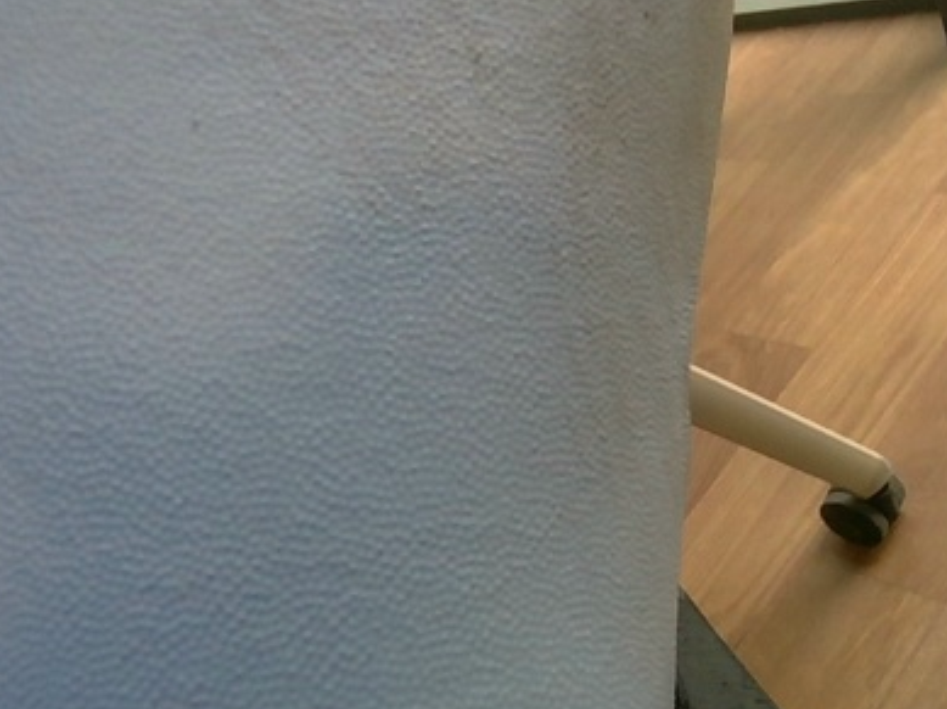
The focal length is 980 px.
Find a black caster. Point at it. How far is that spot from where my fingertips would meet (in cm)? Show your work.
Where the fingertips would meet: at (597, 599), depth ≈ 10.2 cm
Black caster: at (863, 520), depth ≈ 68.9 cm
Ahead = object depth − fingertip depth = 68.9 − 10.2 = 58.7 cm
Right of the fingertips ≈ 24.0 cm
Down from the fingertips ≈ 6.8 cm
Distance = √(ahead² + right² + down²) = √(58.7² + 24.0² + 6.8²) = 63.8 cm
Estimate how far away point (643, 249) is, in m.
0.066
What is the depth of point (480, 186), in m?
0.060
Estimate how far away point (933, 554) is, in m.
0.693
